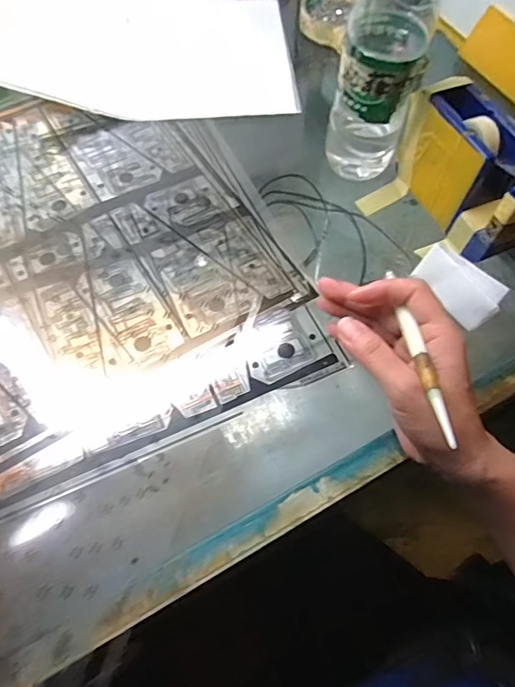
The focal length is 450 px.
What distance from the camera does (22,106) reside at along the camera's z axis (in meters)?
0.48

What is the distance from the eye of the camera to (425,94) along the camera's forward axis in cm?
37.4

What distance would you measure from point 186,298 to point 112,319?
6.1cm

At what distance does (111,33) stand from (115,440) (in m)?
0.45

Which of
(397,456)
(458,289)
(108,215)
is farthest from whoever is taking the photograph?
(108,215)

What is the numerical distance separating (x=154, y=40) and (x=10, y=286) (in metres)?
0.33

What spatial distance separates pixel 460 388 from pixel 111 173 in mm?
362

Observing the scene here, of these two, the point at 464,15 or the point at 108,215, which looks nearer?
the point at 108,215

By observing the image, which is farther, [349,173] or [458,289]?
[349,173]

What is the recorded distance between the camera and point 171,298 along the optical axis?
372mm

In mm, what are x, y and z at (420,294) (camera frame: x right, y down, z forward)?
(103, -30, 287)

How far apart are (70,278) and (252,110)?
0.27 m

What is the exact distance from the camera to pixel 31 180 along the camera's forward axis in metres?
0.43

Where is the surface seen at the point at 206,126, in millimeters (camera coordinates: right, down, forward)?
(-52, -223, 477)

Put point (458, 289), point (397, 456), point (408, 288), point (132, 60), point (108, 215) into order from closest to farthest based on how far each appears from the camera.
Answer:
point (408, 288) < point (397, 456) < point (458, 289) < point (108, 215) < point (132, 60)

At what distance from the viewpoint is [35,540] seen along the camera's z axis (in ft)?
0.89

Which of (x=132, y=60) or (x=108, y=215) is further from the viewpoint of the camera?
(x=132, y=60)

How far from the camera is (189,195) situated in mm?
427

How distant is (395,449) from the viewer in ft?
1.05

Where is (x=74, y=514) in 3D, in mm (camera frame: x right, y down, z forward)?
(-115, 108, 282)

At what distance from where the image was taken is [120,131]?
18.45 inches

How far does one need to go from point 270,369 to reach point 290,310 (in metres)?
0.06

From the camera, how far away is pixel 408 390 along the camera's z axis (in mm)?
266
